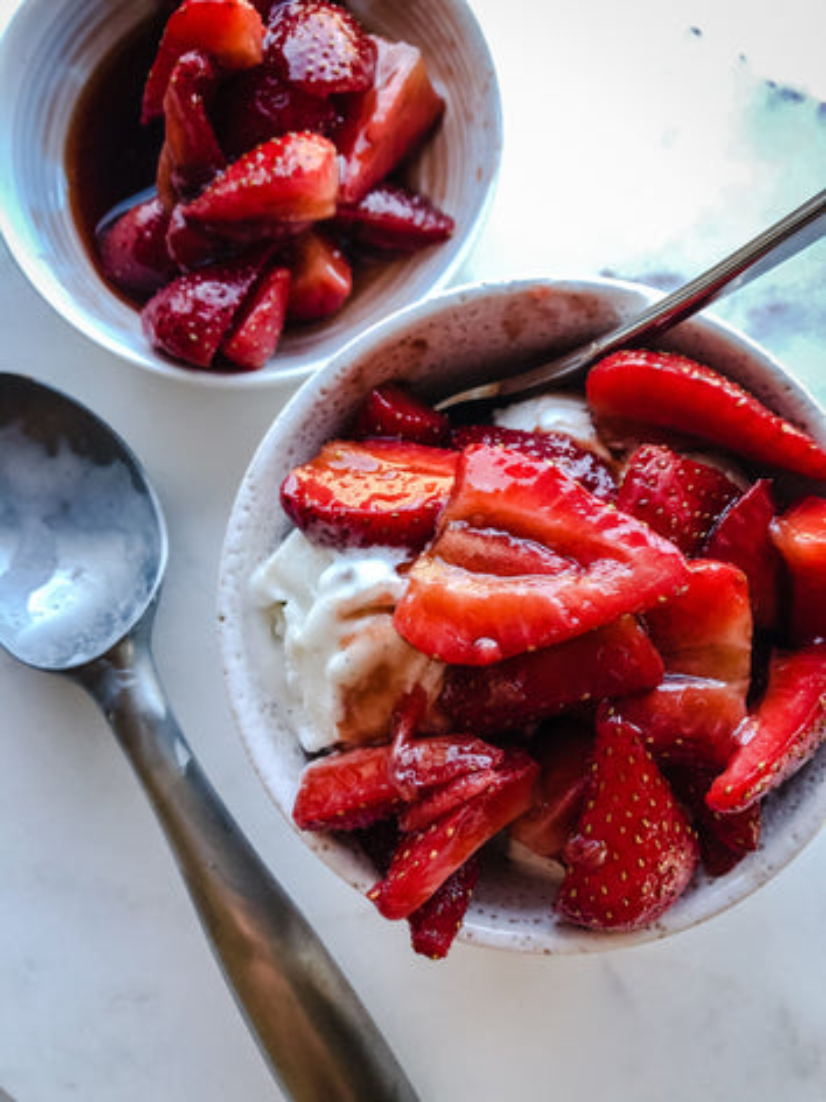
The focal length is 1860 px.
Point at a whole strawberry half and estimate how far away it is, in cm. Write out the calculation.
Pixel: (626, 839)
Opposite edges: (621, 928), (631, 724)
Size in pixels = sqrt((631 - 621)^2 + (928 - 724)^2) = 204 px
Actual size ≈ 3.3 cm
Distance = focal length * actual size / size in pixels = 1860 * 3.3 / 204 = 30.1 cm
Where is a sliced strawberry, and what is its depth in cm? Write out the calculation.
Pixel: (521, 598)
Opposite edges: (402, 596), (668, 542)
Size in pixels = sqrt((668 - 402)^2 + (596 - 542)^2) = 271 px
Actual size ≈ 4.4 cm
Distance = focal length * actual size / size in pixels = 1860 * 4.4 / 271 = 30.2 cm
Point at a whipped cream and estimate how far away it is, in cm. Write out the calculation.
Pixel: (341, 638)
Opposite edges: (297, 531), (369, 741)
Size in pixels = sqrt((369 - 297)^2 + (741 - 531)^2) = 222 px
Actual size ≈ 3.8 cm
Distance = focal length * actual size / size in pixels = 1860 * 3.8 / 222 = 31.8 cm
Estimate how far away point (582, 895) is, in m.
0.307
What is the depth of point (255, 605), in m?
0.331
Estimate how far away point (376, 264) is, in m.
0.390
